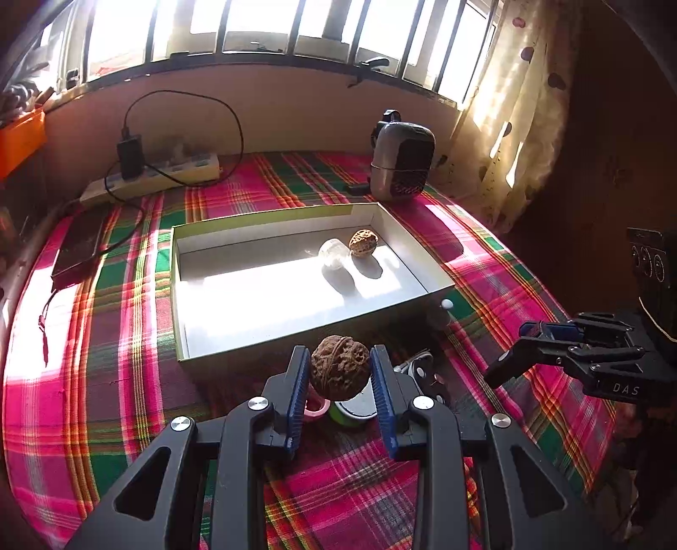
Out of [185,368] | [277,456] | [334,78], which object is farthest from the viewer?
[334,78]

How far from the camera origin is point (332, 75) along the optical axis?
413 mm

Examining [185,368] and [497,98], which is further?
[497,98]

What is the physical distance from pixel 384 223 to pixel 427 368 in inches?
7.43

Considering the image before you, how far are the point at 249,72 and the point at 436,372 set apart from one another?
0.556 meters

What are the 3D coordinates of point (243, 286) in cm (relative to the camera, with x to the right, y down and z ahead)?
(-8.6, -0.1, 22.6)

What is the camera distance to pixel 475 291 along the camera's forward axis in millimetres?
295

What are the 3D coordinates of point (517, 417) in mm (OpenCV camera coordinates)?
(168, 123, 180)

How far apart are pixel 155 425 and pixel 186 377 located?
0.150ft

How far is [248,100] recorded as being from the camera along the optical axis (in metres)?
0.387

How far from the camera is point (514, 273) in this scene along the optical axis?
35.4 centimetres

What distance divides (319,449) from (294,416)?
0.096 metres

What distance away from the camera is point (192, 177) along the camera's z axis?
338 mm

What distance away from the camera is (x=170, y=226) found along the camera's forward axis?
0.870 ft

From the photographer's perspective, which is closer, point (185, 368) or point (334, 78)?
point (185, 368)

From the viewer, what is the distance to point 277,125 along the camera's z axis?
0.456 meters

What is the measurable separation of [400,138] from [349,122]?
0.861ft

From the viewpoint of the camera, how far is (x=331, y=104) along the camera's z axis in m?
0.466

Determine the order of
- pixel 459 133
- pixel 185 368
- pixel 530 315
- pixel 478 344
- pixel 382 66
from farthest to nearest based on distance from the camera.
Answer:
pixel 459 133 → pixel 382 66 → pixel 530 315 → pixel 478 344 → pixel 185 368

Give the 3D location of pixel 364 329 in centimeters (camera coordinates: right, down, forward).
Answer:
(2.1, 3.4, 20.9)

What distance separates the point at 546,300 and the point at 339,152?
0.537 m

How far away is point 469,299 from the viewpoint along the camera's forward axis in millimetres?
281

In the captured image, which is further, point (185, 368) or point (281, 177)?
point (281, 177)
